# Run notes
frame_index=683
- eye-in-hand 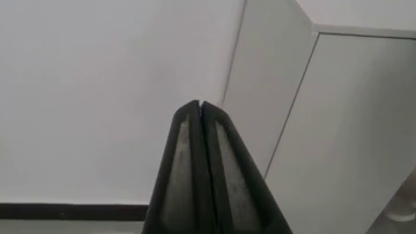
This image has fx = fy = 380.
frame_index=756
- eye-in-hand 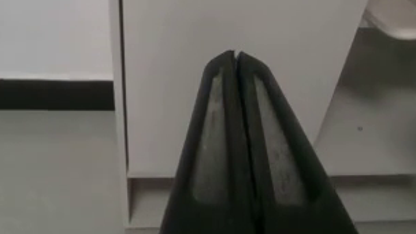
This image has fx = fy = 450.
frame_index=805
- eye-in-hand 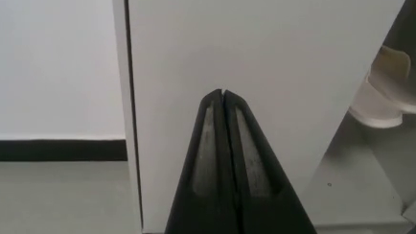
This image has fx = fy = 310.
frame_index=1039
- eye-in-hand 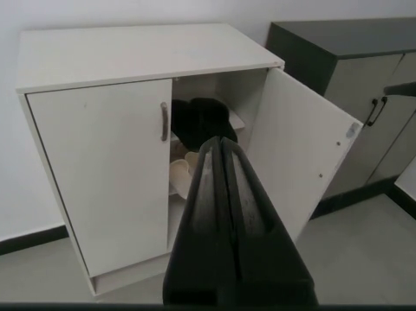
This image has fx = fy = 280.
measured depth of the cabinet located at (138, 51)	487 millimetres
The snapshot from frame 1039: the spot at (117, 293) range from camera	815 millimetres
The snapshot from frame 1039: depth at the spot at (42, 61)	422 millimetres
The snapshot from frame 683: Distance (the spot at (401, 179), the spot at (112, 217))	625 millimetres
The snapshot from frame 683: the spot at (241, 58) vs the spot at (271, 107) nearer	the spot at (271, 107)
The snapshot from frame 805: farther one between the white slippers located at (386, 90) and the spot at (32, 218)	the spot at (32, 218)
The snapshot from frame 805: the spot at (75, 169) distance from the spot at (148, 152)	401 millimetres
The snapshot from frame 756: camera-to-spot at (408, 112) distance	645 millimetres
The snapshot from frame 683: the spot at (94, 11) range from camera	584 millimetres
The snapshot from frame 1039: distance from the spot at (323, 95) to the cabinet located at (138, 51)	414 millimetres
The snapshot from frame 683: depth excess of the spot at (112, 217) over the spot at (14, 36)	308 millimetres
